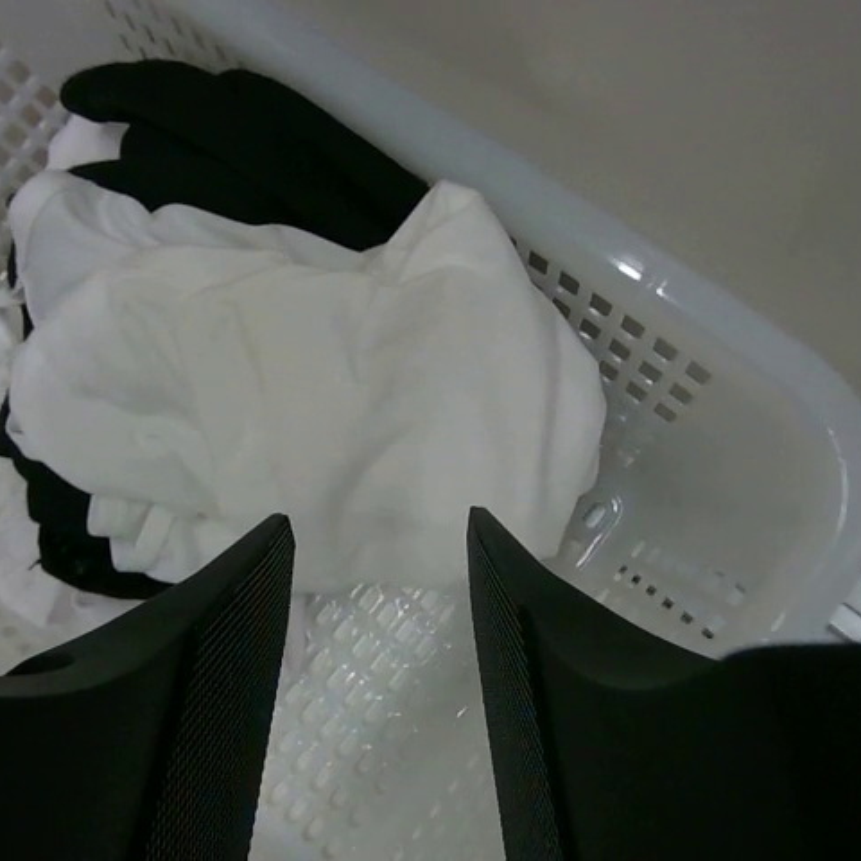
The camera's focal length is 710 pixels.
Which way across the photo must the white fabric at (221, 372) be dragged so that it reaches the white basket at (727, 528)? Select right or left.
(a) left
(b) right
(b)
Should the white basket at (727, 528) go down or up in the frame in order to reach the white fabric at (221, 372)?
(a) down
(b) up
(b)
